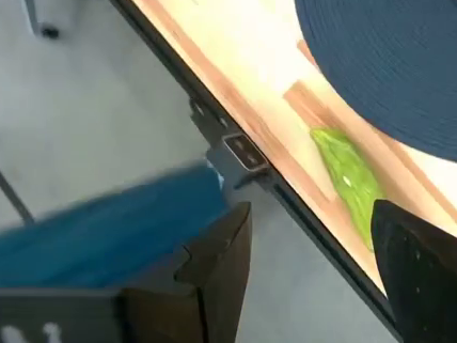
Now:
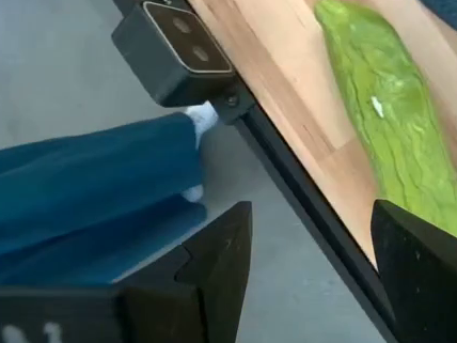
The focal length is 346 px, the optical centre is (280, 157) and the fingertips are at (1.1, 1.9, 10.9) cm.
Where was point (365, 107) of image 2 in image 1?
[341, 181]
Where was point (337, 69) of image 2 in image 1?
[325, 162]
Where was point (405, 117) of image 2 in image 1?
[361, 186]
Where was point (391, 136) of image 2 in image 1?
[355, 195]
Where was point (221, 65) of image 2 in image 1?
[262, 161]
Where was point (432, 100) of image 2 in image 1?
[376, 176]
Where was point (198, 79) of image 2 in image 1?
[252, 173]
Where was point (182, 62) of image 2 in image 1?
[245, 167]
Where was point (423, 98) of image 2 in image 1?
[369, 176]
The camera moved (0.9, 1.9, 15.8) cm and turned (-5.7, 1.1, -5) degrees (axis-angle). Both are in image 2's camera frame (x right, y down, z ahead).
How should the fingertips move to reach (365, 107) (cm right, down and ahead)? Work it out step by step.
Same point in image 1: (341, 181)
Lens distortion: small
Without the rotation = (341, 181) rotated by (5.7, -1.1, 5) degrees = (333, 151)
Parallax in y = 151 − 107 = 44 px
Pixels from centre = 151 − 157 = -6 px
Depth = (focal length × move down − pixels from centre × move ahead) / parallax = (346 × 1.9 − (-6) × 15.8) / 44 = (657.4 − (-94.8)) / 44 = 752.2 / 44 = 17.1 cm
Right of the camera = (x − centre x) × depth / focal length = (365 − 280) × 17.1 / 346 = 4.2 cm
Down from the camera = (y − centre y) × depth / focal length = (107 − 157) × 17.1 / 346 = -2.5 cm
Offset = (right, down, depth) − fingertips = (4.2, -2.5, 17.1) − (1.1, 1.9, 10.9) = (3.1, -4.4, 6.2) cm
Between the fingers? no
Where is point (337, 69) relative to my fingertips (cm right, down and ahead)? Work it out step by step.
Same point in image 1: (325, 162)
Lens distortion: small
Without the rotation = (325, 162) rotated by (5.7, -1.1, 5) degrees = (319, 131)
Parallax in y = 131 − 69 = 62 px
Pixels from centre = 131 − 157 = -26 px
Depth = (focal length × move down − pixels from centre × move ahead) / parallax = (346 × 1.9 − (-26) × 15.8) / 62 = (657.4 − (-410.8)) / 62 = 1068.2 / 62 = 17.2 cm
Right of the camera = (x − centre x) × depth / focal length = (337 − 280) × 17.2 / 346 = 2.8 cm
Down from the camera = (y − centre y) × depth / focal length = (69 − 157) × 17.2 / 346 = -4.4 cm
Offset = (right, down, depth) − fingertips = (2.8, -4.4, 17.2) − (1.1, 1.9, 10.9) = (1.7, -6.3, 6.3) cm
Between the fingers? no
